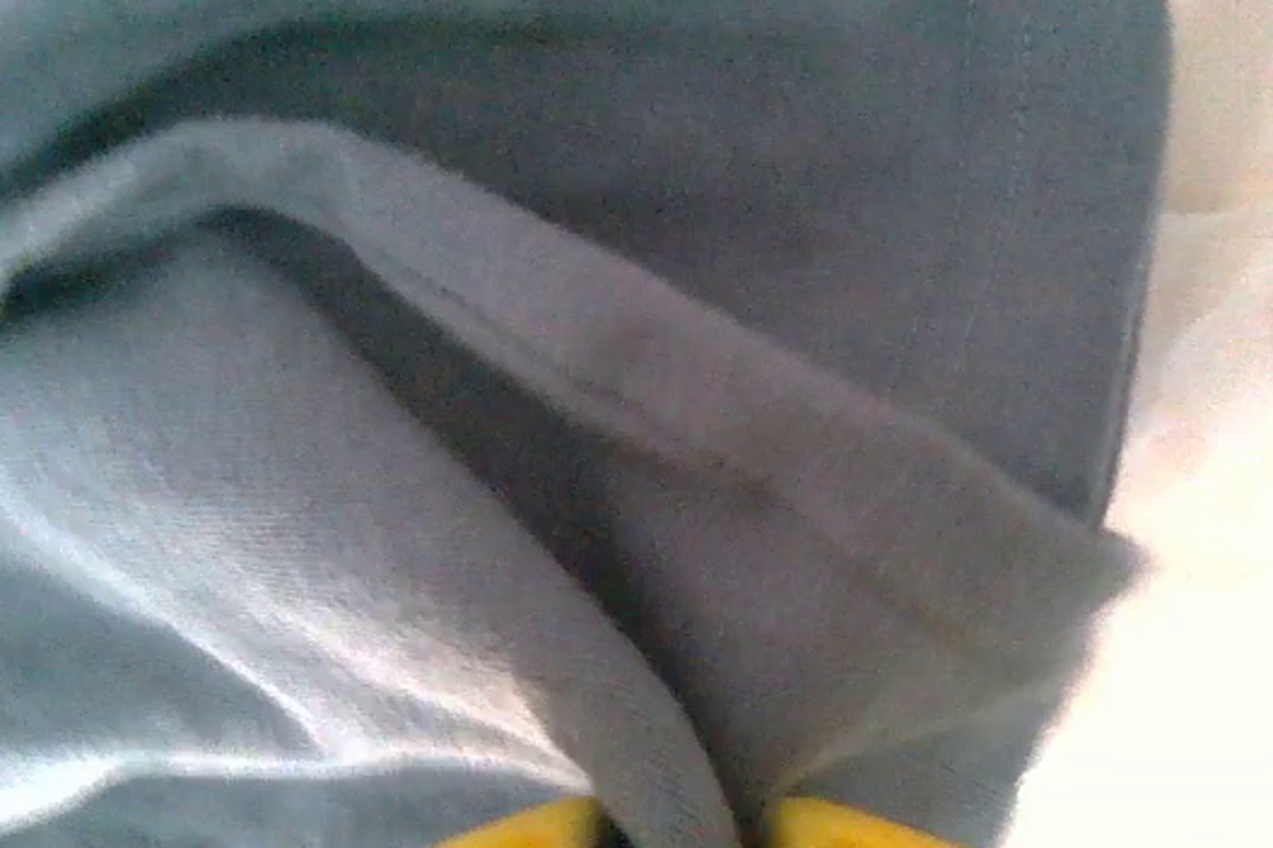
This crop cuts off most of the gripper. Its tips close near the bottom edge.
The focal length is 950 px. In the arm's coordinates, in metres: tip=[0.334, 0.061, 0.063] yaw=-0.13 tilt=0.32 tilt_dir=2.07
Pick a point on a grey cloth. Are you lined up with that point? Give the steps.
Grey cloth: at (517, 357)
Where the gripper would land: (691, 845)
Gap right in the picture ≈ -0.028 m
Gap up in the picture ≈ 0.046 m
Picture right, in the arm's axes = (cos(yaw), sin(yaw)) = (cos(-0.13), sin(-0.13)) = (0.992, -0.130)
Picture up, in the arm's axes = (-sin(yaw), cos(yaw)) = (0.130, 0.992)
Move = gap right × picture right + gap up × picture up = -0.028 × (0.992, -0.130) + 0.046 × (0.130, 0.992) = (-0.022, 0.049) m
Target = tip + move = (0.334, 0.061) + (-0.022, 0.049) = (0.312, 0.110) m
Distance to move = √((-0.022)² + 0.049²) = 0.054 m
Lined up (within 0.02 m)? 0.054 ≥ 0.02, so no
